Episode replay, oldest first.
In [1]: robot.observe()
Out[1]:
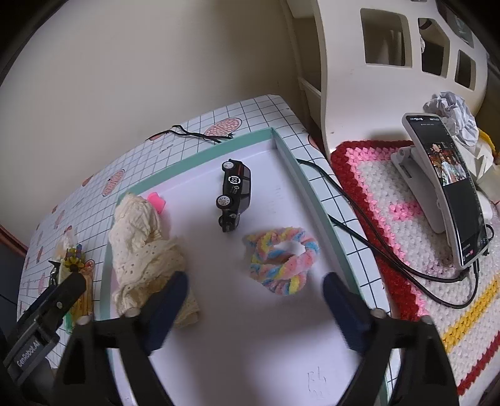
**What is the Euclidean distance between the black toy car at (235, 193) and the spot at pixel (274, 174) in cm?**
6.3 centimetres.

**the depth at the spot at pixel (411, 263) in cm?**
12.7 centimetres.

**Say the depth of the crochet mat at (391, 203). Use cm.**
16.6 centimetres.

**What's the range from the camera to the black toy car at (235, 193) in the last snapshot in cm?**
16.2 centimetres.

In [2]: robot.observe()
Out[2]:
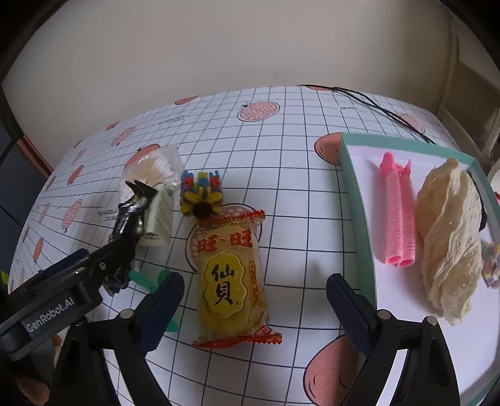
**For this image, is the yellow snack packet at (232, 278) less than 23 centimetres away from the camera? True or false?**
True.

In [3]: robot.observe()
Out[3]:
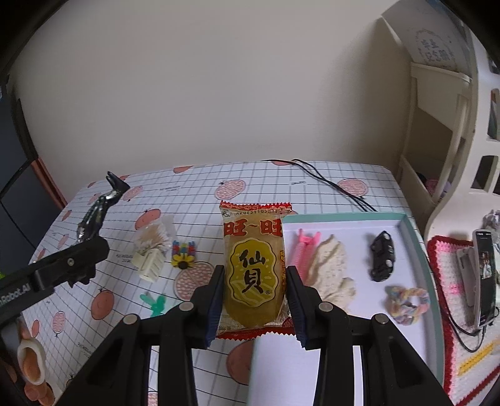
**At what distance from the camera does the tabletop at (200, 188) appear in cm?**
43.7 centimetres.

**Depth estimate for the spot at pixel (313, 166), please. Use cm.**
39.9 centimetres.

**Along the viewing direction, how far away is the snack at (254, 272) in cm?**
10.8 centimetres.

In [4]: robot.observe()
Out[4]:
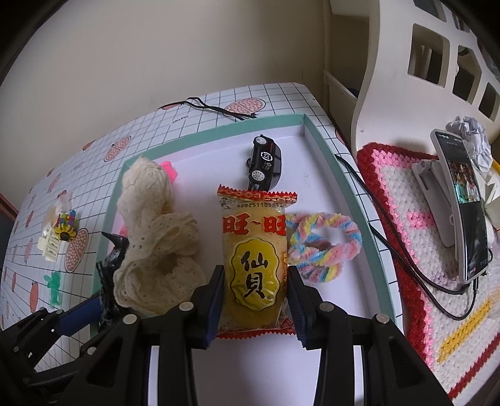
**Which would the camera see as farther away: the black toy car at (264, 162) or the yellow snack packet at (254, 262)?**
The black toy car.

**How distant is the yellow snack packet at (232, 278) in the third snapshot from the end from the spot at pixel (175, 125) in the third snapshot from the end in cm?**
30.2 centimetres.

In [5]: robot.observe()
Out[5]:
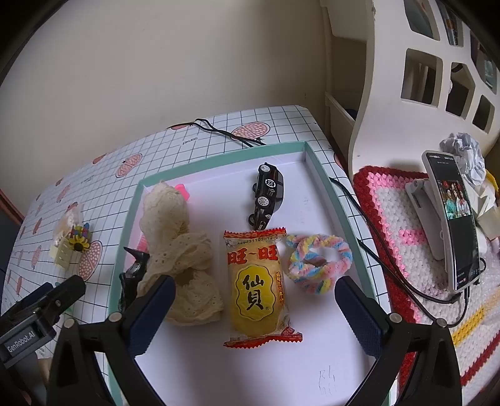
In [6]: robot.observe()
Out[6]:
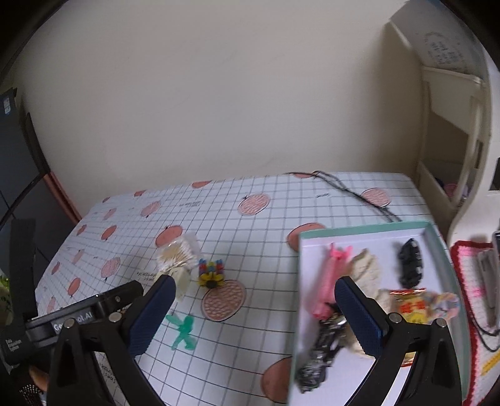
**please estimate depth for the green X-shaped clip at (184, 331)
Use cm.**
23.0 centimetres.

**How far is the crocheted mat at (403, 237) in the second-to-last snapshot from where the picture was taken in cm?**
17.1 centimetres.

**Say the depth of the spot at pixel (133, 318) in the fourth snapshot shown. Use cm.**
6.4 centimetres.

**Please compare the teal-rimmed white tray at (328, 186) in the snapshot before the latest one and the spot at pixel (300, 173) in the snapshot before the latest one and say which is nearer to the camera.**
The teal-rimmed white tray at (328, 186) in the snapshot before the latest one.

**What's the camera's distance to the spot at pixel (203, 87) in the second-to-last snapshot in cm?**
37.3 centimetres.

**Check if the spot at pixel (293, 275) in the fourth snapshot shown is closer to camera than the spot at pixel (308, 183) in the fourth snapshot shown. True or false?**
True.

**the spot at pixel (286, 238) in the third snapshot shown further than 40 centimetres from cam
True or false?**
False.

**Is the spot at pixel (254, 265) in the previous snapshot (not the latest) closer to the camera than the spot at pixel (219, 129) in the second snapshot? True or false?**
True.

